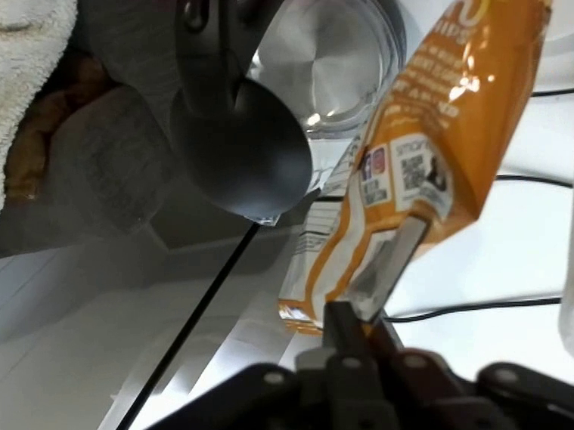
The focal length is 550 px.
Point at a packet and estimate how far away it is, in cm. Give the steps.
Position in the image: (408, 186)
Edges: (367, 127), (483, 206)
Span in the image = sqrt((483 - 367)^2 + (206 - 127)^2) = 140 px
Real span ≈ 4.2 cm
Depth = focal length * real span / span in the image = 550 * 4.2 / 140 = 16.5 cm
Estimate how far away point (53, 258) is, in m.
1.914
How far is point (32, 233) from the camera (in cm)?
125.2
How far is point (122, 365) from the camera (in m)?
1.825
